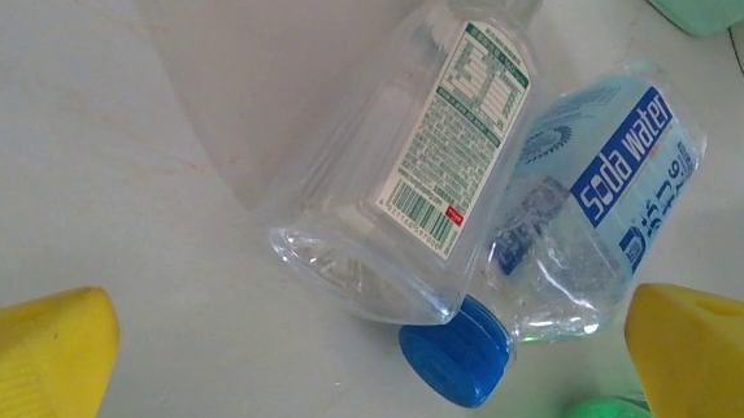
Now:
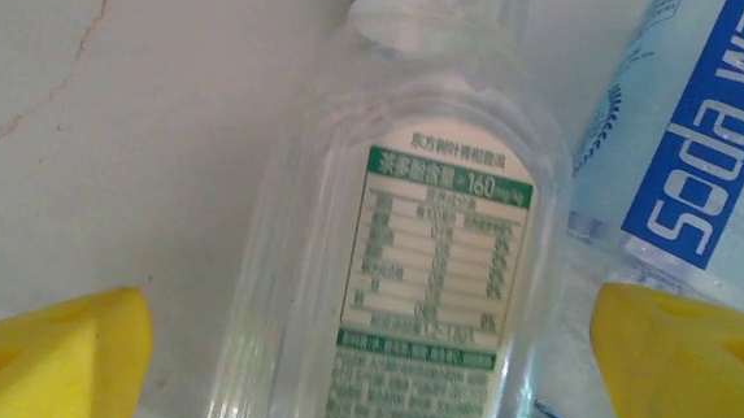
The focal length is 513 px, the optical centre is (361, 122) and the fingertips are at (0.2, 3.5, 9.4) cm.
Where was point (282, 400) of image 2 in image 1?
[406, 100]
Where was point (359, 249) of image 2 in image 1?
[454, 58]
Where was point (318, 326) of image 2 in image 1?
[430, 79]
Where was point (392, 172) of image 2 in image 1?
[475, 36]
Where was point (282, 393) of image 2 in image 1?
[406, 97]
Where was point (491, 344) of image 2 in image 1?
[499, 135]
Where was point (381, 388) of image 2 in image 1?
[450, 122]
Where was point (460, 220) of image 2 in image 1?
[498, 73]
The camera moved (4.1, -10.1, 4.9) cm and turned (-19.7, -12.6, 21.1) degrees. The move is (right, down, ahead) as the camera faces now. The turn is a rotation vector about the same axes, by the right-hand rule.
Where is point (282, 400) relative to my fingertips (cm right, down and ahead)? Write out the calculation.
In image 1: (406, 100)
Lens distortion: small
With the camera's turn undone = (406, 100) rotated by (19.7, 12.6, -21.1) degrees = (483, -129)
Shift in y = -129 - 400 = -529 px
Pixels from centre = -129 - 122 = -251 px
Depth = (focal length * move down - pixels from centre * move ahead) / shift = (513 * (-10.1) - (-251) * 4.9) / (-529) = (-5181.3 - (-1229.9)) / (-529) = -3951.4 / (-529) = 7.5 cm
Right of the camera = (x - centre x) * depth / focal length = (282 - 361) * 7.5 / 513 = -1.2 cm
Down from the camera = (y - centre y) * depth / focal length = (400 - 122) * 7.5 / 513 = 4.1 cm
From the fingertips = (right, down, depth) - fingertips = (-1.2, 4.1, 7.5) - (0.2, 3.5, 9.4) = (-1.4, 0.6, -1.9) cm
Between the fingers? yes
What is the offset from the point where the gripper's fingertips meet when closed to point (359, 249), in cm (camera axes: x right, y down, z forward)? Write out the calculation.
In image 1: (454, 58)
Lens distortion: small
With the camera's turn undone = (454, 58) rotated by (19.7, 12.6, -21.1) degrees = (523, -205)
Shift in y = -205 - 249 = -454 px
Pixels from centre = -205 - 122 = -327 px
Depth = (focal length * move down - pixels from centre * move ahead) / shift = (513 * (-10.1) - (-327) * 4.9) / (-454) = (-5181.3 - (-1602.3)) / (-454) = -3579 / (-454) = 7.9 cm
Right of the camera = (x - centre x) * depth / focal length = (359 - 361) * 7.9 / 513 = 0.0 cm
Down from the camera = (y - centre y) * depth / focal length = (249 - 122) * 7.9 / 513 = 2.0 cm
From the fingertips = (right, down, depth) - fingertips = (0.0, 2.0, 7.9) - (0.2, 3.5, 9.4) = (-0.2, -1.5, -1.5) cm
Between the fingers? no
